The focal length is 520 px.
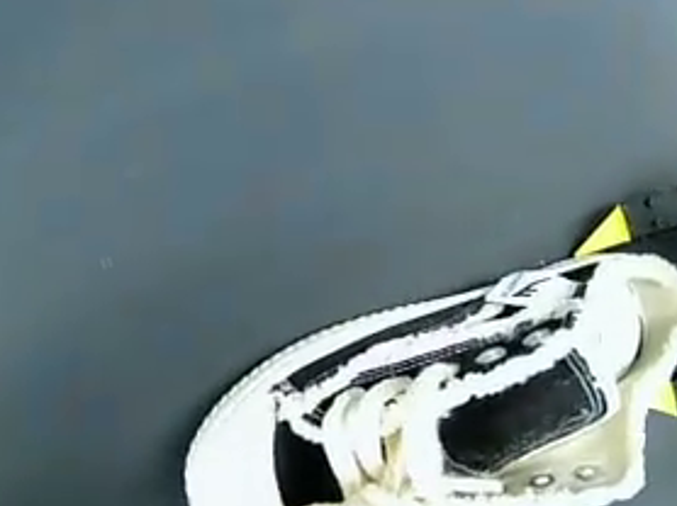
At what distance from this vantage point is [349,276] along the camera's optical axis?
25.6 cm

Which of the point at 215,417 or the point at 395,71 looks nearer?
the point at 215,417

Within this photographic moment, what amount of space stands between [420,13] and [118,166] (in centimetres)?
19.6

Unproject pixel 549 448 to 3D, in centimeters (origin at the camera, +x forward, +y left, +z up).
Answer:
(16.5, -7.6, -6.9)

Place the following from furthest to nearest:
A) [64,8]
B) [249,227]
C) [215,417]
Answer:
[64,8], [249,227], [215,417]

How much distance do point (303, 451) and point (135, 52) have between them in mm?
242

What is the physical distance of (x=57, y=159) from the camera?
0.848ft

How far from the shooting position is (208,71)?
274 mm

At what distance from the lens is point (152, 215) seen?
0.838 ft

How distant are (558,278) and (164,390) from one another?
0.638 feet

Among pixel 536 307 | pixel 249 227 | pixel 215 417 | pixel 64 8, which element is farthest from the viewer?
pixel 64 8

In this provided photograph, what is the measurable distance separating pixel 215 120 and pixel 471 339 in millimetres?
176

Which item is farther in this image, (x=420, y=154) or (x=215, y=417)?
(x=420, y=154)

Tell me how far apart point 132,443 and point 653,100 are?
1.260ft

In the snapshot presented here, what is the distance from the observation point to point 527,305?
0.643ft

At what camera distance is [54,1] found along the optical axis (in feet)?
0.92

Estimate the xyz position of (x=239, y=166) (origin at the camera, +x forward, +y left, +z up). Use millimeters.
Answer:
(264, 51, 46)

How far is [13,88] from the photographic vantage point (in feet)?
0.87

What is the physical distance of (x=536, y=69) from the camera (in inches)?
11.51

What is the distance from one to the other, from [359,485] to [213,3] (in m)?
0.28

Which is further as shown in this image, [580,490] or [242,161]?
[242,161]

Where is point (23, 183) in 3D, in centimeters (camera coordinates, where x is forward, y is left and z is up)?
(25.5, 18.0, 4.7)

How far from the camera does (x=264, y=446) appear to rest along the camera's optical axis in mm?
190
